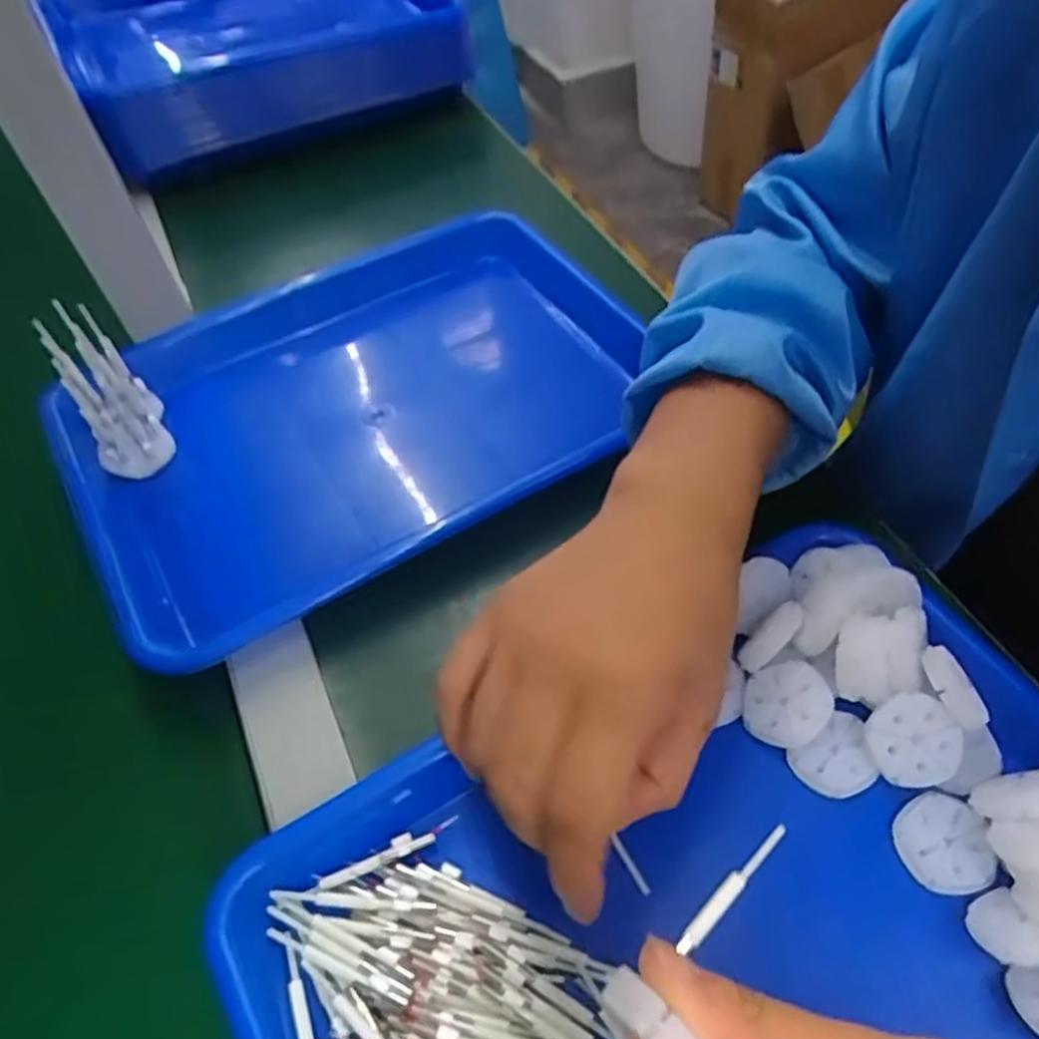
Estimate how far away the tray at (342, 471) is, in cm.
47.3
